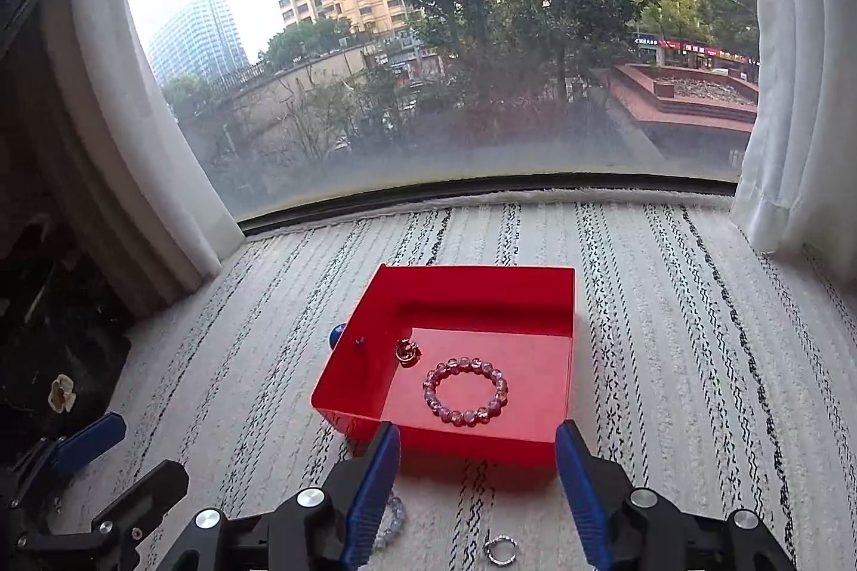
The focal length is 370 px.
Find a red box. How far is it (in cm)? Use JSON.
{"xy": [505, 316], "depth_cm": 38.3}
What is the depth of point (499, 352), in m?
0.354
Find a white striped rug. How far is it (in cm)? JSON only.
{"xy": [734, 378], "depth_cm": 28.6}
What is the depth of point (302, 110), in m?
0.484
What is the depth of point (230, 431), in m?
0.340
